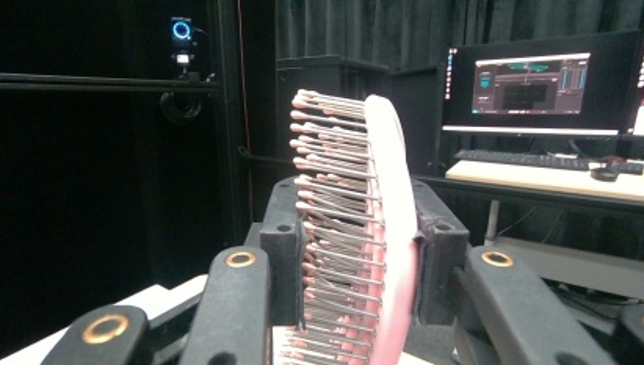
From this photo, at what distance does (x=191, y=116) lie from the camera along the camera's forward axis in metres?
1.353

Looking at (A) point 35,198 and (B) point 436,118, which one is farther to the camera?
(B) point 436,118

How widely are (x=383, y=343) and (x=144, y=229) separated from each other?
139.5 cm

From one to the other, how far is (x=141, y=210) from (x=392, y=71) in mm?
1354

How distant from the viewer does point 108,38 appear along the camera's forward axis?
108.2cm

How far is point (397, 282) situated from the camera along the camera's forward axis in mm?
83

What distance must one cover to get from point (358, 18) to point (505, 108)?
1036 mm

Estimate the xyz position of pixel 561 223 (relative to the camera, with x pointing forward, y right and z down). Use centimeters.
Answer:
(154.8, 109.0, 18.6)

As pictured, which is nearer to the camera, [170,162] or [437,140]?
[170,162]

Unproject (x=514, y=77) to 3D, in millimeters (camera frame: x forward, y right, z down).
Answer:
(1312, 744, -405)

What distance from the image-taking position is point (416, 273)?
84 millimetres

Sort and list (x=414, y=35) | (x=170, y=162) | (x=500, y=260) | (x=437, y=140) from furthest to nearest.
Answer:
(x=414, y=35), (x=437, y=140), (x=170, y=162), (x=500, y=260)

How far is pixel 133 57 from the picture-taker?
3.768ft

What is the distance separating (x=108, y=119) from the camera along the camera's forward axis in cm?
113.1

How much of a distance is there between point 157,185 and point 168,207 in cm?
10.2

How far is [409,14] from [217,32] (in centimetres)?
108.6

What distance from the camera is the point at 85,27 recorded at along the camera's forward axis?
3.375 feet

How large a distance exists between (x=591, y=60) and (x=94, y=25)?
1.656 metres

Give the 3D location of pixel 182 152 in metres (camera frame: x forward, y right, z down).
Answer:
(1.363, -0.560, -0.120)

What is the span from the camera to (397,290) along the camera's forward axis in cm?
8.3

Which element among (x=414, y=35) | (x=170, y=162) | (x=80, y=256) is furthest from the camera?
(x=414, y=35)

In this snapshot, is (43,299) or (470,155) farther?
(470,155)

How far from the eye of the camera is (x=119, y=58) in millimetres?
1116
